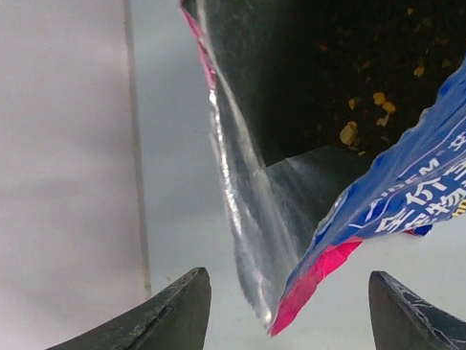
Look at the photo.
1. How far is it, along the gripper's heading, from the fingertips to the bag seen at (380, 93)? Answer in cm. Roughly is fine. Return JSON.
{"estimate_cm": 21}
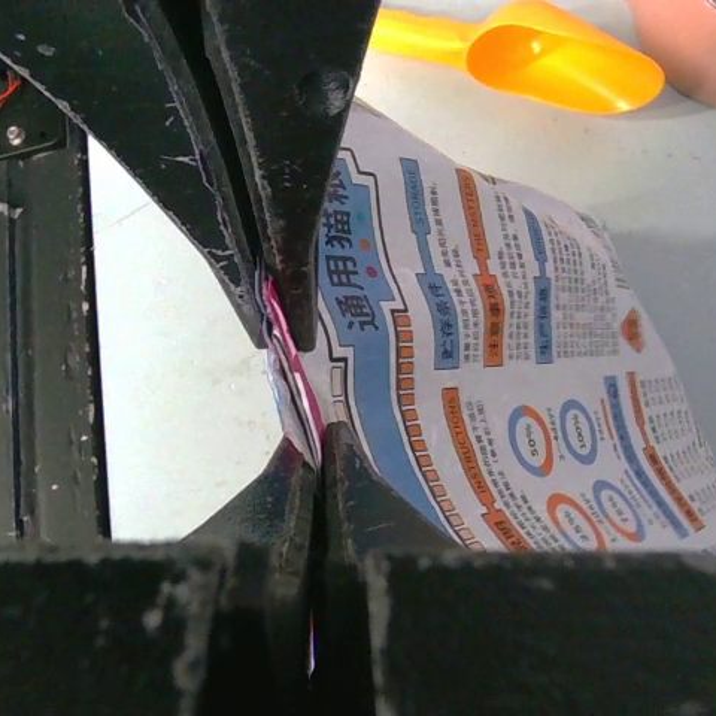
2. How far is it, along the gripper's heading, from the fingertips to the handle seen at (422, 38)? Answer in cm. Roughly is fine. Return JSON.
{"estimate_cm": 36}
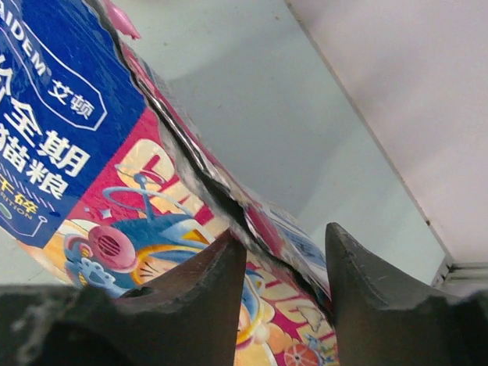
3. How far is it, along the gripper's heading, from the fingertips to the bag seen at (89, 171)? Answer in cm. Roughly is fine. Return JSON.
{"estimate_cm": 2}
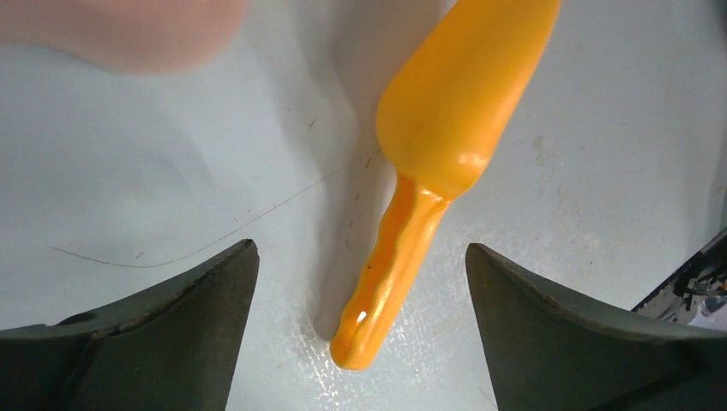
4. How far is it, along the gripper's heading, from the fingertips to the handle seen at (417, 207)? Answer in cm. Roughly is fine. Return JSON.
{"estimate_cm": 3}
